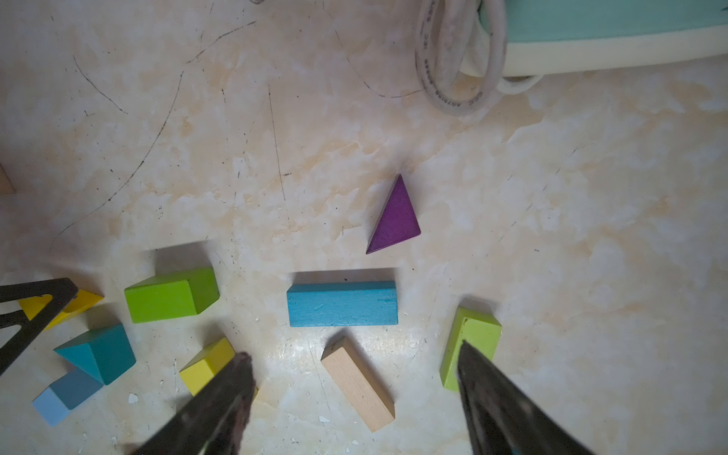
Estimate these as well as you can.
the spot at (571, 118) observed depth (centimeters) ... 18.5
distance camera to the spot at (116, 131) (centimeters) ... 22.4
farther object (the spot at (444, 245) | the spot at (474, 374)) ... spot at (444, 245)
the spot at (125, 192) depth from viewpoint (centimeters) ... 23.1
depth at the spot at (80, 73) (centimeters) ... 22.1
